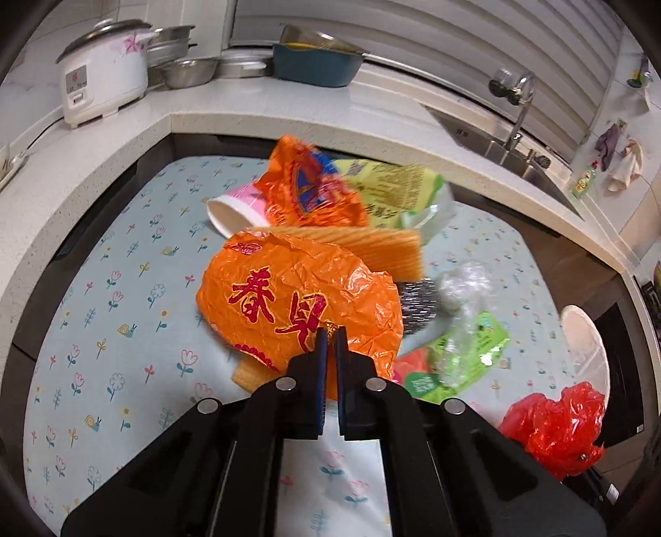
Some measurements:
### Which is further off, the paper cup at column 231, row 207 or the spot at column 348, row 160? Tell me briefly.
The spot at column 348, row 160 is further.

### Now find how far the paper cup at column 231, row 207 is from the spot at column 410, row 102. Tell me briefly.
Roughly 73.8 cm.

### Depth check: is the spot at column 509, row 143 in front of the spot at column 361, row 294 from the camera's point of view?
no

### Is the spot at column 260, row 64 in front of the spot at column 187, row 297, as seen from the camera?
no

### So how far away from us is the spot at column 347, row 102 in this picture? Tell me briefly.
About 47.5 cm from the camera.

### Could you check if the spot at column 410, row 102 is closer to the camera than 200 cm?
yes

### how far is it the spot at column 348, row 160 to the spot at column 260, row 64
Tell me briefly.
approx 55.3 cm

